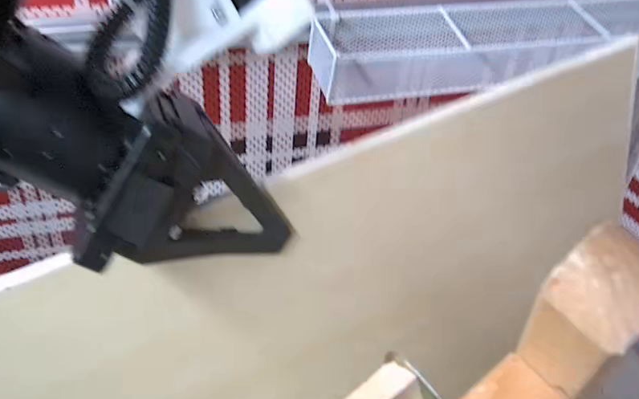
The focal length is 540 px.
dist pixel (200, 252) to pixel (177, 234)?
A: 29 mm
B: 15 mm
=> B
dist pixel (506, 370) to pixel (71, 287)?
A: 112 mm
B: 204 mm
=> B
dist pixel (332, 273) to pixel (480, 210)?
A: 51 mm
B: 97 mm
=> B
